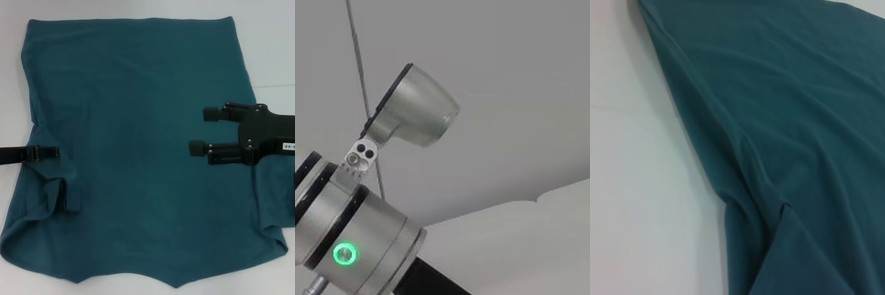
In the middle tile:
- which of the point at 300,86 and the point at 295,193 does the camera see from farther away
- The point at 300,86.
- how far between the point at 479,178 and the point at 453,75
Report lengths in inches.
- 5.1 inches.
- Estimate how far from the lens the point at 496,180 is. Report lengths in inches.
- 37.6 inches.
- What's the z-distance of the point at 561,166 from the camera? Report lengths in inches.
- 38.8 inches.
- What is the Euclidean distance between the point at 300,86 and the point at 496,180? Report lengths in inches.
- 10.3 inches.
- Depth estimate for the point at 453,75, please. Report lengths in inches.
- 35.6 inches.
